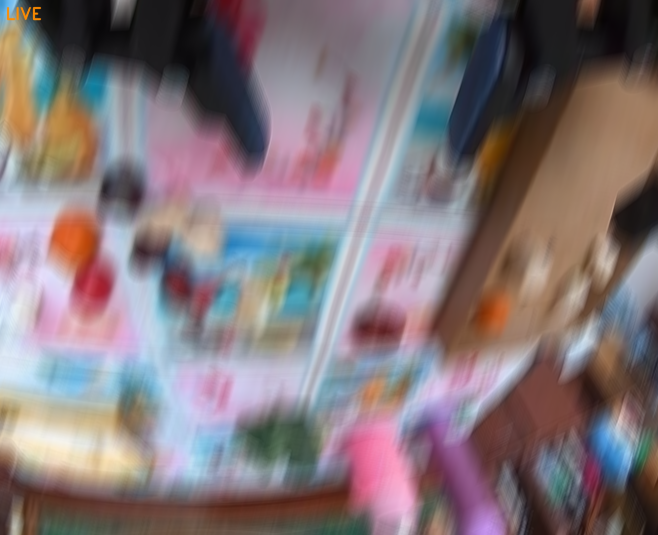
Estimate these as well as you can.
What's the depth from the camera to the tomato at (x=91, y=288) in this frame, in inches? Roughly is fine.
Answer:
~8 inches
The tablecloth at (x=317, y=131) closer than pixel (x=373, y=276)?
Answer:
yes
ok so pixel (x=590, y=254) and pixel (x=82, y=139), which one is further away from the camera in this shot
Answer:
pixel (x=590, y=254)
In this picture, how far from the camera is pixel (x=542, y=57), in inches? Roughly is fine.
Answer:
~2 inches
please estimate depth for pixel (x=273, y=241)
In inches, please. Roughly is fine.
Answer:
~9 inches
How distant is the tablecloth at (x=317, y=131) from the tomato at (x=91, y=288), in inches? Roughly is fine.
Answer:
~7 inches
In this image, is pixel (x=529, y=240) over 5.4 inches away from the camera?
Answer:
yes
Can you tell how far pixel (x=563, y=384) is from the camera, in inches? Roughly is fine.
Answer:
~57 inches
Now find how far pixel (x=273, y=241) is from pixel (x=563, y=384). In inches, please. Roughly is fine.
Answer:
~70 inches
